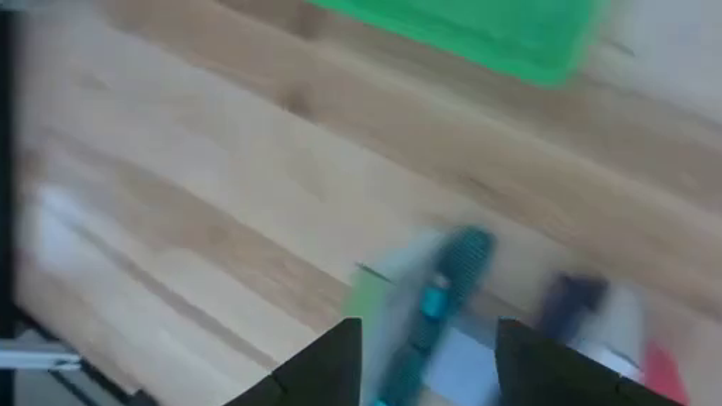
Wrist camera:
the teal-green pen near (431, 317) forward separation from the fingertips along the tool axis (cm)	14
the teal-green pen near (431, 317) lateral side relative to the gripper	right
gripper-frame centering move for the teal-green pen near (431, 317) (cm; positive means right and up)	1, -7
